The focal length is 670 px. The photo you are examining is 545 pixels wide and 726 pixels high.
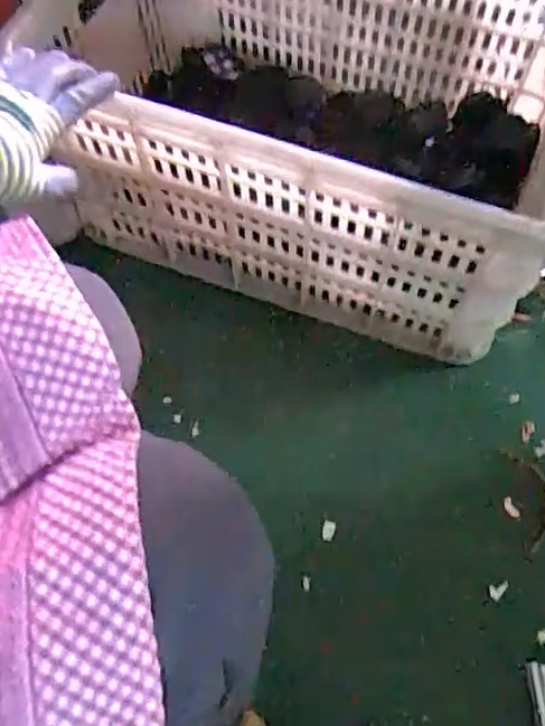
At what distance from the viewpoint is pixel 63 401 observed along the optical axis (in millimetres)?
329

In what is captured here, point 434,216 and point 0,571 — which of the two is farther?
point 434,216

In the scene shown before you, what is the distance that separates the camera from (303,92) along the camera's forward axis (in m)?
0.986

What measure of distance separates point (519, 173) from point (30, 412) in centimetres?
79.9

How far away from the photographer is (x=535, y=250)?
1.773 ft

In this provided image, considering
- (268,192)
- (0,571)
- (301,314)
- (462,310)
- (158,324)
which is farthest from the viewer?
(158,324)

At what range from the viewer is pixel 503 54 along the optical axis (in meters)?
0.817

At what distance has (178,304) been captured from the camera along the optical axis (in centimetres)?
86.6

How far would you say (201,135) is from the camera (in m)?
0.570

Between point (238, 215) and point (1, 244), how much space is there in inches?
13.22

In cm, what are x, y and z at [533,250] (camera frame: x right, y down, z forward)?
(21.6, -9.4, 54.2)

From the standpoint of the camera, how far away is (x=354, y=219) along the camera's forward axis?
1.986ft

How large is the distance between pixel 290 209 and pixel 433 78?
15.67 inches

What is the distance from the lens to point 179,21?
38.33 inches

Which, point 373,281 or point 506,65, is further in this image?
point 506,65

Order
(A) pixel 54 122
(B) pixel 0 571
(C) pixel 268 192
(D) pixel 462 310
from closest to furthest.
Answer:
(B) pixel 0 571
(A) pixel 54 122
(C) pixel 268 192
(D) pixel 462 310

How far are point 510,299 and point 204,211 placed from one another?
0.326m

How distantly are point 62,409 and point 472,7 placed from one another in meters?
0.726

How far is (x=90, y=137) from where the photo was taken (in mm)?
661

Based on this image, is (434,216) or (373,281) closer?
(434,216)

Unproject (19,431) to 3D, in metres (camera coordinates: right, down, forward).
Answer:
(-0.119, 0.031, 0.329)

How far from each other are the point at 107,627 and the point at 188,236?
0.540m

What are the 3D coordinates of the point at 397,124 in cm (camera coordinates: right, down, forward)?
(18.6, -35.4, 95.9)
